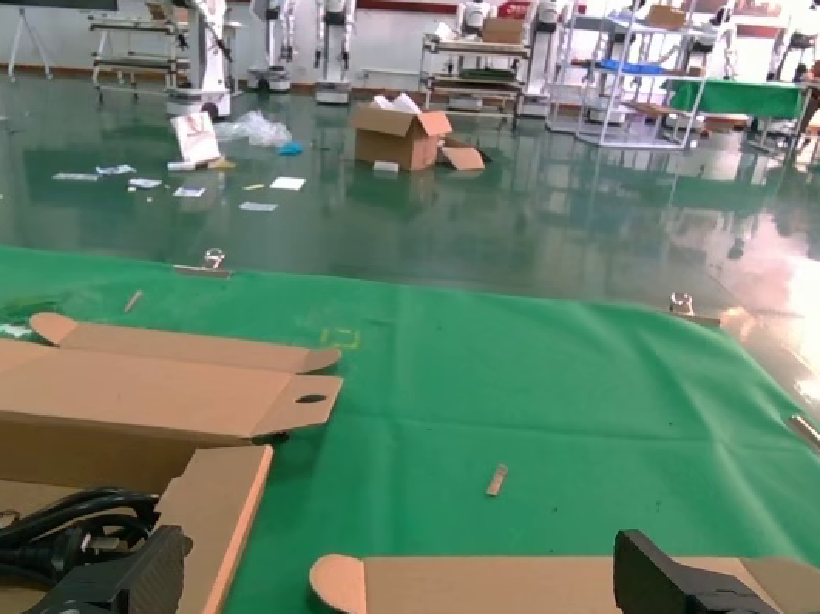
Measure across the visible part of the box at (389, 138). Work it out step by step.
Actual size: about 56.8 cm
Edges: (355, 136), (437, 142)
Size in the image = sqrt((437 - 355)^2 + (142 - 136)^2) = 82 px
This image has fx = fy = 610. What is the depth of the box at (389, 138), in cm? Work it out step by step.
Distance from the camera = focal length * actual size / size in the image = 610 * 56.8 / 82 = 422.5 cm
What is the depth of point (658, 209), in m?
3.675
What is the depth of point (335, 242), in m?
2.964
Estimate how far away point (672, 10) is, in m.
4.574
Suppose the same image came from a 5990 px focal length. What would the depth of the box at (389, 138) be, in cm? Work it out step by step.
Distance from the camera = focal length * actual size / size in the image = 5990 * 56.8 / 82 = 4149.2 cm
